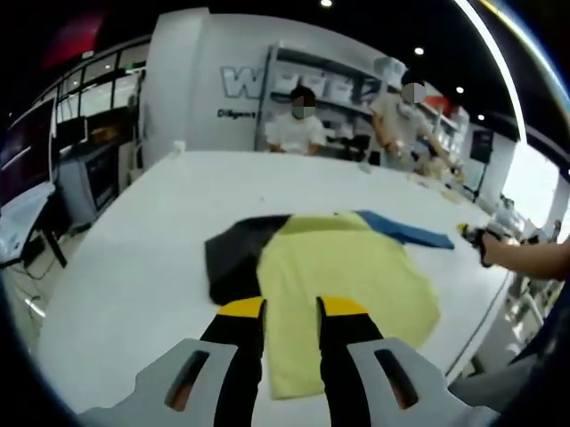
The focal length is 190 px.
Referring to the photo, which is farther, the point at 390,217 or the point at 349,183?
the point at 349,183

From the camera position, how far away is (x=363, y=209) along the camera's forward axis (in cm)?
60.0

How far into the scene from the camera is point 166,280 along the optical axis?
0.253 metres

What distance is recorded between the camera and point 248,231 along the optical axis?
1.246ft

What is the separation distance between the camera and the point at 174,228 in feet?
1.220

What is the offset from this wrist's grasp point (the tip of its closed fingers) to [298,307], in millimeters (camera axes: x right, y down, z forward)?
(16, 88, 135)

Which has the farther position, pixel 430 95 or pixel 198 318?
pixel 430 95

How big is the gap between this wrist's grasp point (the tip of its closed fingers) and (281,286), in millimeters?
179

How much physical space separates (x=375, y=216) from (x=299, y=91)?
52.85 inches

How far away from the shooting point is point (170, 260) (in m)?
0.293

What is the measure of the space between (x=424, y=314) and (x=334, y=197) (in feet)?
1.558

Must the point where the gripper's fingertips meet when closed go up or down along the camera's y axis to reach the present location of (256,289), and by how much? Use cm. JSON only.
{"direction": "down", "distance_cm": 6.7}

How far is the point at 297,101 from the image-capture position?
1.402 meters

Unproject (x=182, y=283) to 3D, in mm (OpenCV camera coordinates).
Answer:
(-175, 112, 259)

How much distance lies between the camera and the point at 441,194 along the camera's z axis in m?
1.085

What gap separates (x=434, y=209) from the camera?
2.468ft

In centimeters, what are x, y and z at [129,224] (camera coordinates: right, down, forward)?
(-39.5, 2.5, 34.4)

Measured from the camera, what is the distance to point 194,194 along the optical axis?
1.707 ft

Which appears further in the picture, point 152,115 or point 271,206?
point 152,115

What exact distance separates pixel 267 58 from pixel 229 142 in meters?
1.380

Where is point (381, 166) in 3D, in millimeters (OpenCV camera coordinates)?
(742, -386, 1373)

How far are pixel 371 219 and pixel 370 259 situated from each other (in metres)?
0.184

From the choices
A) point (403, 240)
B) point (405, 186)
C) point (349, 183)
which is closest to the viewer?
point (403, 240)

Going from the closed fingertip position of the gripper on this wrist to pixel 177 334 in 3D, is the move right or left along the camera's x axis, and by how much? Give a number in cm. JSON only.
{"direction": "left", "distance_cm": 14.7}

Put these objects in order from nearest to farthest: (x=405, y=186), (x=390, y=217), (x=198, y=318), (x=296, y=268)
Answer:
(x=198, y=318) → (x=296, y=268) → (x=390, y=217) → (x=405, y=186)

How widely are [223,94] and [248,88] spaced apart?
35.5 centimetres

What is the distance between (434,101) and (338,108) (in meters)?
2.845
